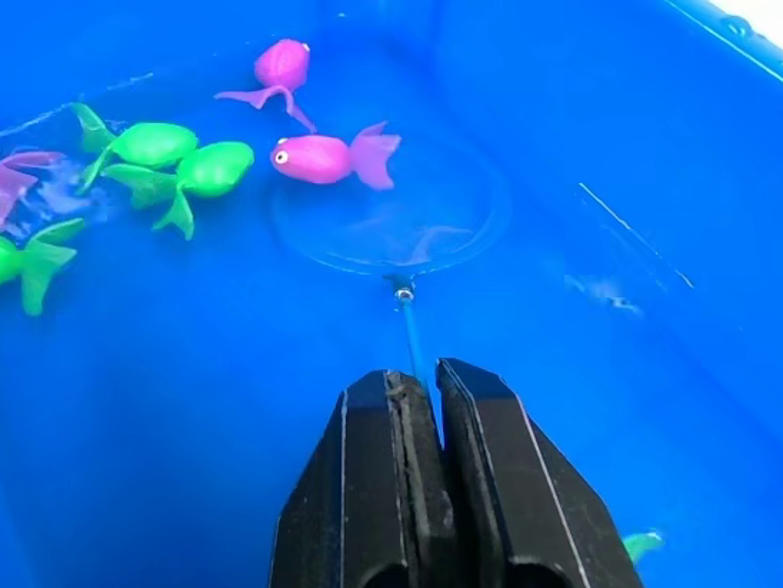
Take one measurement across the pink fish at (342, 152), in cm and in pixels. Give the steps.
True size: about 3.6 cm
Endpoints: (277, 147), (389, 157)
Size in the image = sqrt((389 - 277)^2 + (157 - 147)^2) = 112 px
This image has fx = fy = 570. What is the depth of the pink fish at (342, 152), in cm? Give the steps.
Depth = focal length * true size / size in the image = 570 * 3.6 / 112 = 18.3 cm
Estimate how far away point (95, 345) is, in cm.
15.0
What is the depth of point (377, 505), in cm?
6.1
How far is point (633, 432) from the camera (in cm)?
14.7
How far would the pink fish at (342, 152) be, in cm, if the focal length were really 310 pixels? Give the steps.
Depth = focal length * true size / size in the image = 310 * 3.6 / 112 = 10.0 cm
